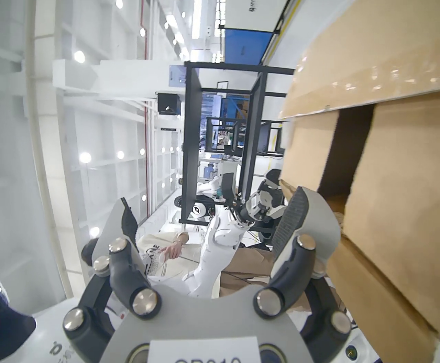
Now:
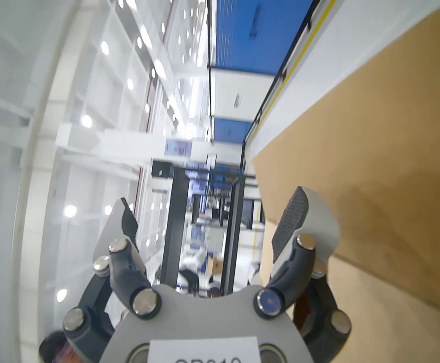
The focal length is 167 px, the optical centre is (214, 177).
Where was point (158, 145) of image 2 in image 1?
[161, 74]
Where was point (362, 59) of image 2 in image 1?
out of view
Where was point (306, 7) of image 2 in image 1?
out of view
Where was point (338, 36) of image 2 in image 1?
out of view
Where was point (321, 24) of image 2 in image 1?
out of view
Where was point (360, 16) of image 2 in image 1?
out of view
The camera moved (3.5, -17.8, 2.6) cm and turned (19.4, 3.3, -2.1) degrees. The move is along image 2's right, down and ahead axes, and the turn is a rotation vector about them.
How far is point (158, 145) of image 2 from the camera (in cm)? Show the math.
Match in image 1: (161, 74)
Lens distortion: small
Without the rotation = (161, 74) rotated by (-19.4, -3.3, 2.1) degrees = (160, 138)
Parallax in y = 138 - 145 = -7 px, too small to triangulate
Depth by eye ≈ 369.7 cm
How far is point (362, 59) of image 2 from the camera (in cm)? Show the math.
Match in image 1: out of view, so can't triangulate
Depth by eye ≈ 102.5 cm
